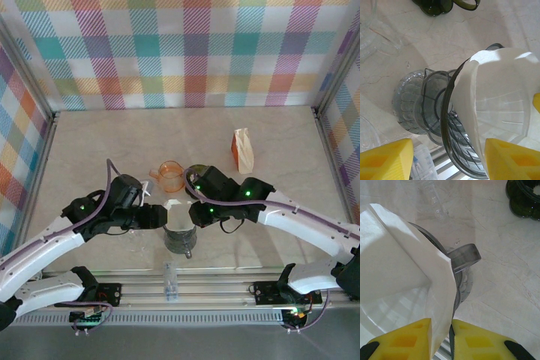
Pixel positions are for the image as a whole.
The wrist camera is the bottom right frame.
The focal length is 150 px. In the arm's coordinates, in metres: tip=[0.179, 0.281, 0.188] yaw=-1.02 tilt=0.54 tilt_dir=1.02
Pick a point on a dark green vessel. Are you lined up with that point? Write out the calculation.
Dark green vessel: pixel (534, 199)
Spot straight below the gripper: (440, 326)
Gap right in the image ≈ 0.083 m
Gap up in the image ≈ 0.114 m
Image right, in the arm's axes = (cos(yaw), sin(yaw)) = (cos(-1.02), sin(-1.02)) = (0.523, -0.852)
Image up, in the arm's axes = (-sin(yaw), cos(yaw)) = (0.852, 0.523)
Move = gap right · image right + gap up · image up = 0.083 · (0.523, -0.852) + 0.114 · (0.852, 0.523) = (0.141, -0.011) m
New position = tip + move = (0.179, 0.281) + (0.141, -0.011) = (0.320, 0.270) m
Distance to move = √(0.141² + (-0.011)²) = 0.141 m
Lined up (within 0.02 m)? 0.141 ≥ 0.02, so no
